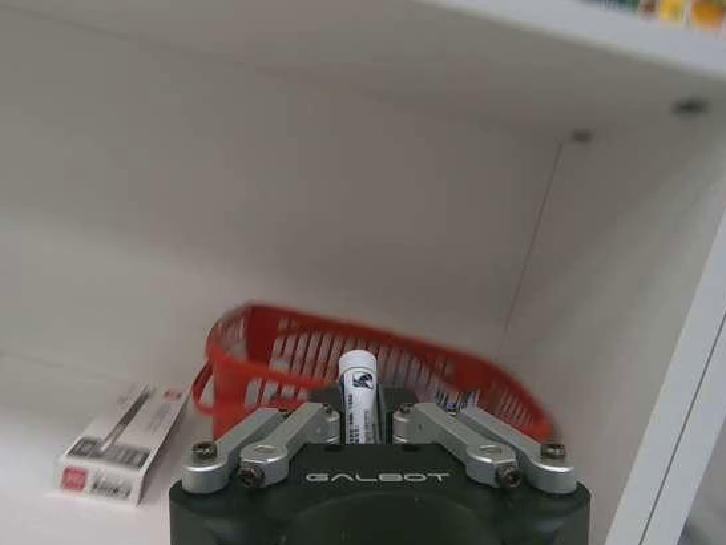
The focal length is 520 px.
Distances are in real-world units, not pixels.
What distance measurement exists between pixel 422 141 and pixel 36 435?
1.313 ft

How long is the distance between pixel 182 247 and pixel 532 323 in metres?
0.324

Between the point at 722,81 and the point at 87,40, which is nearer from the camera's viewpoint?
the point at 722,81

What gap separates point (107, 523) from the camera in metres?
0.307

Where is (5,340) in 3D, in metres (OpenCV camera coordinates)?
(-0.354, 0.068, 0.491)

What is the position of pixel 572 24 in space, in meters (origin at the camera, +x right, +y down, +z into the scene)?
(0.096, -0.114, 0.244)

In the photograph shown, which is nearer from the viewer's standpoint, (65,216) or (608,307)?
(608,307)

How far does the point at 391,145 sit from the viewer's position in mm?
478

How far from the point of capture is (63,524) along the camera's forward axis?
0.972ft

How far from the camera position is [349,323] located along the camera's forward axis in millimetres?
487

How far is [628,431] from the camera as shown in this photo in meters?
0.288

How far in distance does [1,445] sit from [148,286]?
0.601 ft

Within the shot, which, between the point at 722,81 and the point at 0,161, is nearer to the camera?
the point at 722,81

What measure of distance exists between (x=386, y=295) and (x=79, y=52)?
0.359 m

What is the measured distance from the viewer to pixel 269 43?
0.373 meters

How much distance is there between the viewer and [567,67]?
0.286m

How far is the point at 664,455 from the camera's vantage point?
10.87 inches
